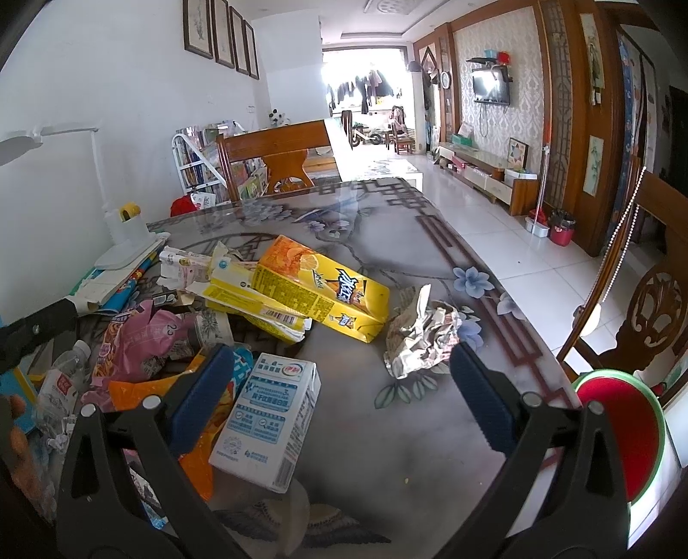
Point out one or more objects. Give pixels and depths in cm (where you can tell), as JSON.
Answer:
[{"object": "plastic bottle", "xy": [60, 383]}, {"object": "orange bag", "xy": [142, 389], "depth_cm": 13.1}, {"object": "white desk lamp", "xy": [125, 232], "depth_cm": 46.2}, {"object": "yellow drink carton", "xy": [327, 293], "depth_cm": 24.6}, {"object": "white milk carton", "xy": [269, 413], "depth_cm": 17.0}, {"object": "wooden chair", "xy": [645, 301]}]

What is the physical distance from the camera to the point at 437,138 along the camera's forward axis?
3.993m

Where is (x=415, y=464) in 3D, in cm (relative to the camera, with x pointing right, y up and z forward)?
(5.6, -14.8, 15.6)

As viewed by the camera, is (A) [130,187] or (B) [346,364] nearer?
(B) [346,364]

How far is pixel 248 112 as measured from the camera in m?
2.150

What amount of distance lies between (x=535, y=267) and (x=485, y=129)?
7.327 feet

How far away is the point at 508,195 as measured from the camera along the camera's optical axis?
6.907ft

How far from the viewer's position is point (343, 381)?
0.231 metres

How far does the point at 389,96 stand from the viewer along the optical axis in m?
4.347

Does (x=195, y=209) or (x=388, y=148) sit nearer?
(x=195, y=209)

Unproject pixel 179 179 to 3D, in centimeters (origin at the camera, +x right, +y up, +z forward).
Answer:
(-76.1, 42.5, 101.8)

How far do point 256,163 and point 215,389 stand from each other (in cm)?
180.9

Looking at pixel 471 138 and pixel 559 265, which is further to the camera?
pixel 471 138

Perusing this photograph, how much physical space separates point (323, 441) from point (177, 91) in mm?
1514

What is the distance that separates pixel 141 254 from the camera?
46.5cm

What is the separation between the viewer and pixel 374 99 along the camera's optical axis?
14.358ft

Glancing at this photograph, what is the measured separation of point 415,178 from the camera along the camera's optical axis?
6.225 ft

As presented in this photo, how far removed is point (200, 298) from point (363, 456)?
0.783 feet
